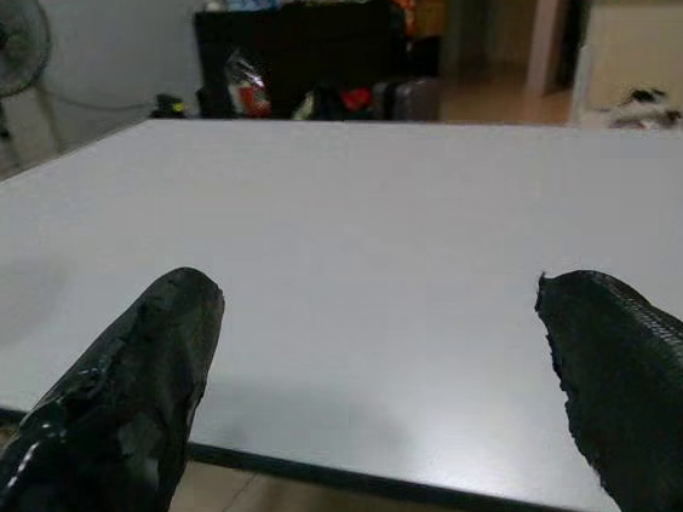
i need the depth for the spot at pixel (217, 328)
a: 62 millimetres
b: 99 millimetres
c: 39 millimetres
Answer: b
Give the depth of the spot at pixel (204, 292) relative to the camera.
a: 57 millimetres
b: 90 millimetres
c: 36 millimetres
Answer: b
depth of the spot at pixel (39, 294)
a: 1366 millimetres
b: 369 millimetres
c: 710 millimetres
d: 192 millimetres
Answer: b
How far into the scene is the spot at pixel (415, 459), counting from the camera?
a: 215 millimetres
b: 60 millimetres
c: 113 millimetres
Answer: a
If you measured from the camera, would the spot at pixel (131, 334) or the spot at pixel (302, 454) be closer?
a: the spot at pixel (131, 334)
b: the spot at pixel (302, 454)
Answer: a
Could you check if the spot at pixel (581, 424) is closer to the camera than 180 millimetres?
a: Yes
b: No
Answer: a
